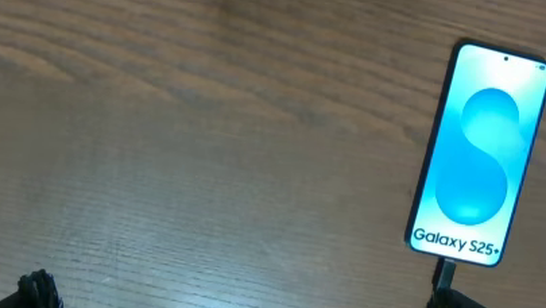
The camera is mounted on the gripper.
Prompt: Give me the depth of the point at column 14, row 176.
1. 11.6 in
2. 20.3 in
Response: 1.

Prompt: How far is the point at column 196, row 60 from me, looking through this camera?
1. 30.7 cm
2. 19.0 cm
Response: 1.

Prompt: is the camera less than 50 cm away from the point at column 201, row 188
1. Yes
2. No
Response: 1.

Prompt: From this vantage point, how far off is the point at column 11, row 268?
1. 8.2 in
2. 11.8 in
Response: 2.

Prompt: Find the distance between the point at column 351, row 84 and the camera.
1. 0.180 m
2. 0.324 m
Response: 2.

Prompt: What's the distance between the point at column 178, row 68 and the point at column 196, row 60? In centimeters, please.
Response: 1.4 cm

